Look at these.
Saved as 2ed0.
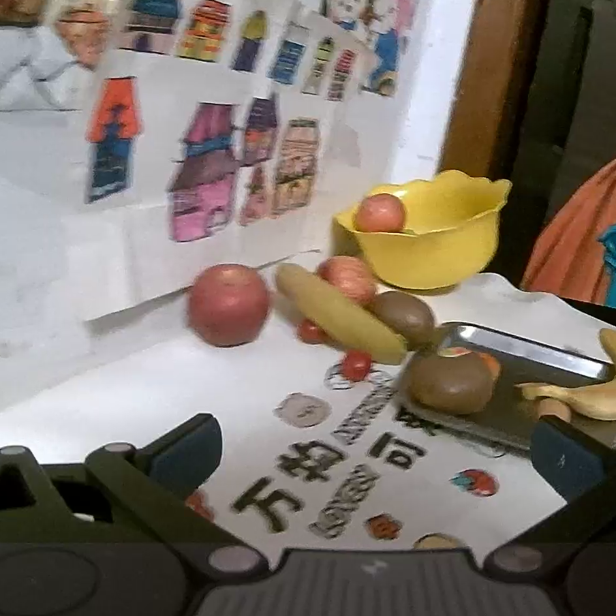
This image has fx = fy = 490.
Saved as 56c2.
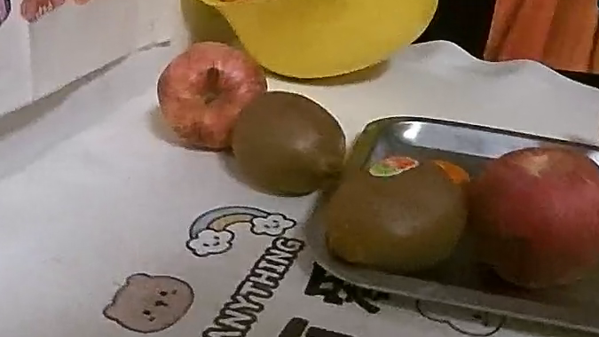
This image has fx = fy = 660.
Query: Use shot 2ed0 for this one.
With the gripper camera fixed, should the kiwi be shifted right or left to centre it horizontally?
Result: left
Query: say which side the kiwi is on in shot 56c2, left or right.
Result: right
